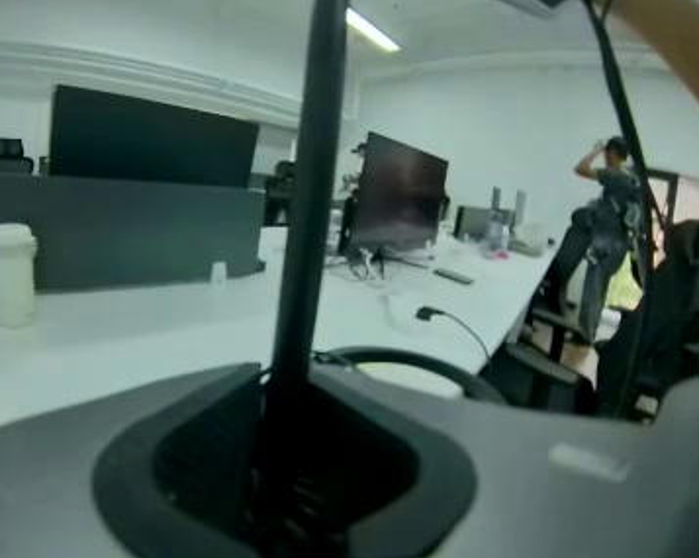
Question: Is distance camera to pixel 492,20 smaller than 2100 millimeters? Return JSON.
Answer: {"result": false}

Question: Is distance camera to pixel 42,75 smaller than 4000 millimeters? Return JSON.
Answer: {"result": true}

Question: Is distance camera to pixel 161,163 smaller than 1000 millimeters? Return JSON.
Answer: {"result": true}

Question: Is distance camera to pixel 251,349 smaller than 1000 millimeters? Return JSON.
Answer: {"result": true}

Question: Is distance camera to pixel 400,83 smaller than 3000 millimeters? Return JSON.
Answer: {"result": false}

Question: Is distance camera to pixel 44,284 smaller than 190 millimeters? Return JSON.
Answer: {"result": false}

